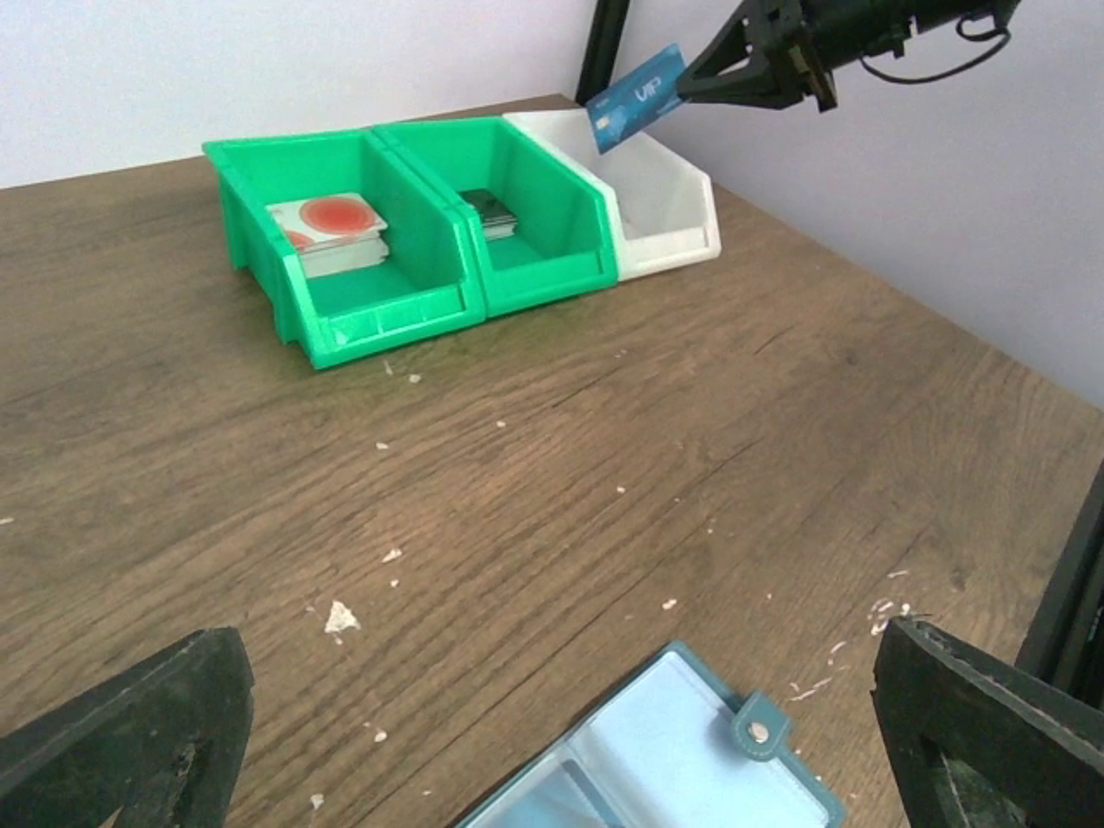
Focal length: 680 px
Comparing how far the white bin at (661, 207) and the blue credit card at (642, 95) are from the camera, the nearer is the blue credit card.
